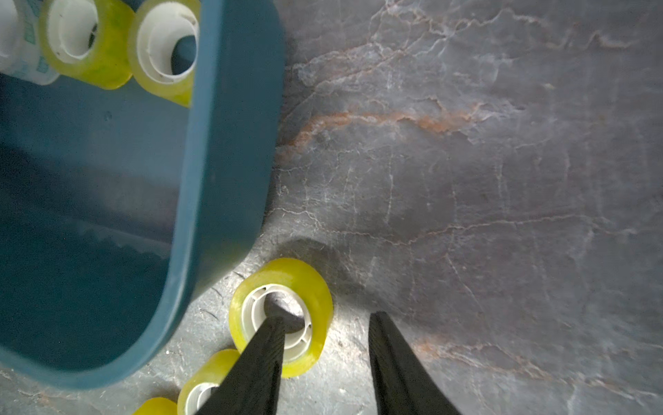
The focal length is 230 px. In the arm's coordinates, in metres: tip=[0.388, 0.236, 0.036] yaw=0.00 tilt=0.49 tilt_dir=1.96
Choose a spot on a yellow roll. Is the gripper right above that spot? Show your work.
Yellow roll: at (166, 20)
Spot straight below the gripper: (335, 314)
Error right in the picture ~ -0.081 m
Error up in the picture ~ 0.132 m
Picture right, in the arm's axes = (cos(yaw), sin(yaw)) = (cos(0.00), sin(0.00)) = (1.000, 0.000)
Picture up, in the arm's axes = (-sin(yaw), cos(yaw)) = (0.000, 1.000)
Move = error right * picture right + error up * picture up = -0.081 * (1.000, 0.000) + 0.132 * (0.000, 1.000) = (-0.081, 0.132) m
Goal = tip + move = (0.388, 0.236) + (-0.081, 0.132) = (0.307, 0.368) m
Distance to move = sqrt((-0.081)**2 + 0.132**2) = 0.155 m
Lined up (within 0.02 m)? 0.155 >= 0.02, so no
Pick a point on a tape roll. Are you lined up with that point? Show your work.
Tape roll: at (84, 28)
Spot straight below the gripper: (335, 314)
Error right in the picture ~ -0.139 m
Error up in the picture ~ 0.139 m
Picture right, in the arm's axes = (cos(yaw), sin(yaw)) = (cos(0.00), sin(0.00)) = (1.000, 0.000)
Picture up, in the arm's axes = (-sin(yaw), cos(yaw)) = (0.000, 1.000)
Move = error right * picture right + error up * picture up = -0.139 * (1.000, 0.000) + 0.139 * (0.000, 1.000) = (-0.139, 0.139) m
Goal = tip + move = (0.388, 0.236) + (-0.139, 0.139) = (0.249, 0.375) m
Distance to move = sqrt((-0.139)**2 + 0.139**2) = 0.197 m
Lined up (within 0.02 m)? 0.197 >= 0.02, so no
